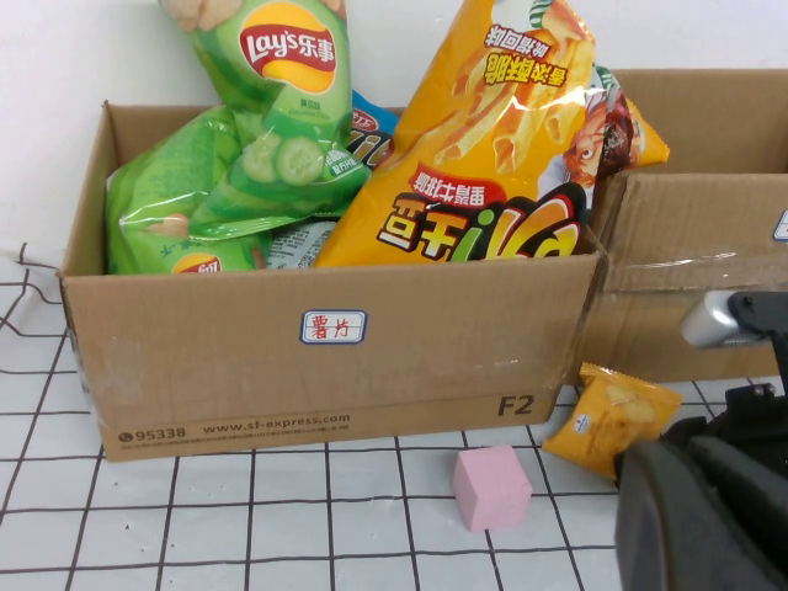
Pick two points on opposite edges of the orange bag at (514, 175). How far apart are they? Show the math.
Physical span ≈ 13.6 cm
Edge pixels: (405, 113), (587, 217)
Apparent span = √((587 - 405)² + (217 - 113)²) = 210 px
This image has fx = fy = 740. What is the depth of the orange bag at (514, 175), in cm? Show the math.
Distance = focal length · physical span / apparent span = 740 · 13.6 / 210 = 47.9 cm
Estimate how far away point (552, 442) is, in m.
0.547
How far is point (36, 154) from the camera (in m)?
0.604
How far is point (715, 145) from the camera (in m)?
0.681
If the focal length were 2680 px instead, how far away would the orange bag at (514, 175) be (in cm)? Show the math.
Distance = focal length · physical span / apparent span = 2680 · 13.6 / 210 = 173.6 cm
